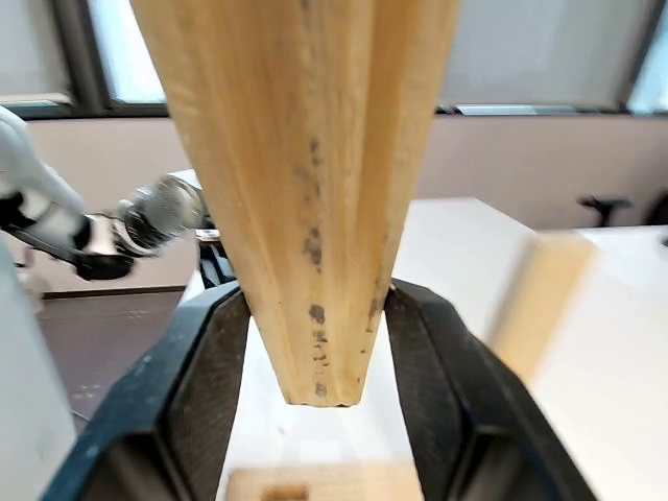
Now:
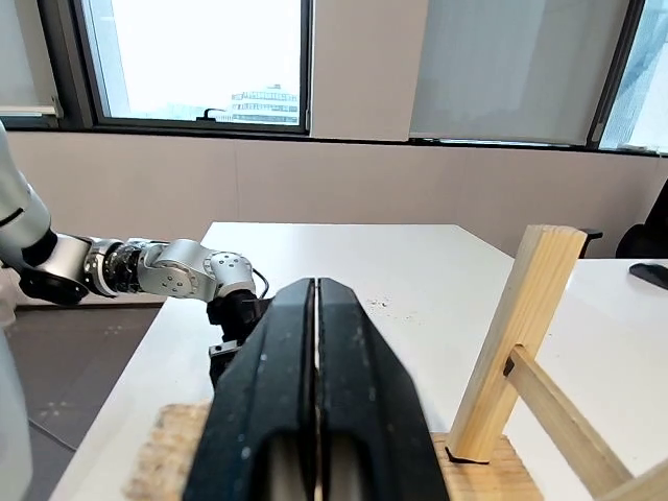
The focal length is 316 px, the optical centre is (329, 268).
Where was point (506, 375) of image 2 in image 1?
moved
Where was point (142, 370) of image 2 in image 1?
hidden
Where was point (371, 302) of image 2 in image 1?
hidden
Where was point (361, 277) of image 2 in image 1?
hidden
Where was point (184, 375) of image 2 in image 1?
hidden
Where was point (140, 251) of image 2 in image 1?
moved
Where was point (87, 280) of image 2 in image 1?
moved
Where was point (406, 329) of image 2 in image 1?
hidden
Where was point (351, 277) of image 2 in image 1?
hidden
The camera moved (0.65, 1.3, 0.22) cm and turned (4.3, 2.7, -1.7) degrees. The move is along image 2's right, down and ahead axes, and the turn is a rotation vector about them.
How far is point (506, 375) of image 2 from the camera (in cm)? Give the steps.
Match in image 1: it moved, so can't triangulate
Depth ≈ 21.6 cm
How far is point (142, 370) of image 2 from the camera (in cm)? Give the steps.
Match in image 1: hidden, so can't triangulate
Depth ≈ 38.7 cm
